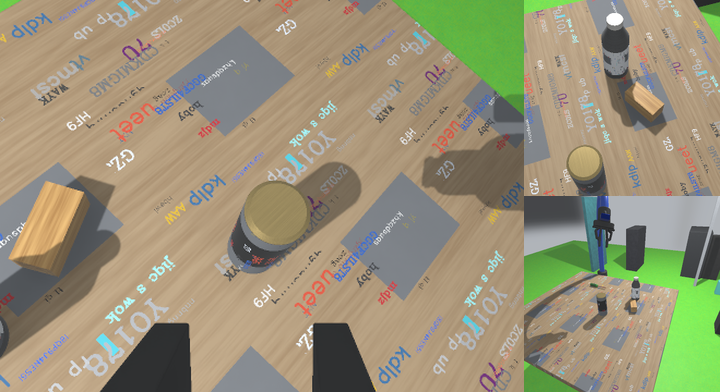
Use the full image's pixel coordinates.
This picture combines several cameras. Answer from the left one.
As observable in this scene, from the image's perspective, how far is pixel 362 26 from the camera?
24.43 inches

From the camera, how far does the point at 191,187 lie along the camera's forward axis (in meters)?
0.508

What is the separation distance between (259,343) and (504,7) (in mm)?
1960

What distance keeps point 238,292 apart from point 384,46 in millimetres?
370

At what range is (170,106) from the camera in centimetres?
53.5

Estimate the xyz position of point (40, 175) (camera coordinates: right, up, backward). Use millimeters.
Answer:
(-217, 21, -486)

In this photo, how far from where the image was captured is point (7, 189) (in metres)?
0.477

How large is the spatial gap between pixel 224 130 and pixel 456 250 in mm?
297

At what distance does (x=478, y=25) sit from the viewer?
6.036 ft

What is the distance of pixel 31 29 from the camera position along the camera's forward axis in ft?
1.760

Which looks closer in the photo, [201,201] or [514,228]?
[201,201]

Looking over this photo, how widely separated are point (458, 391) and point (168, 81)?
0.455 meters

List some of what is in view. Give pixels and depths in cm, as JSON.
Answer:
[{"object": "block", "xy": [50, 228], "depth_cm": 43.6}, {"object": "can", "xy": [267, 225], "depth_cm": 36.7}]

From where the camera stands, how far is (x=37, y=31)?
21.16 inches

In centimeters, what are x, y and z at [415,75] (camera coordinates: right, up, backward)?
(19.8, 15.6, -60.9)

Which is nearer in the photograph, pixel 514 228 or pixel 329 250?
pixel 329 250

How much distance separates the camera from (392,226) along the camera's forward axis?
53.3cm

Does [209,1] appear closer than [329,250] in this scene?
No
